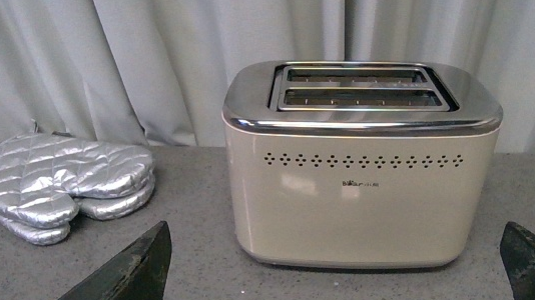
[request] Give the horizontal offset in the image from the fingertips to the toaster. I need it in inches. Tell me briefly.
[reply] From here, 1.8 in right.
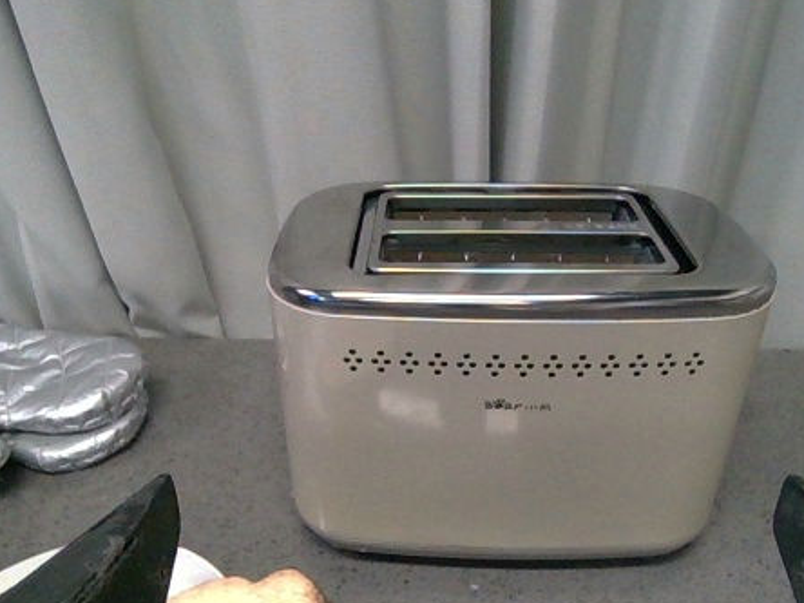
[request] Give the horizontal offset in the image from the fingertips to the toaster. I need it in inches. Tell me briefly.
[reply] From here, 1.7 in right.
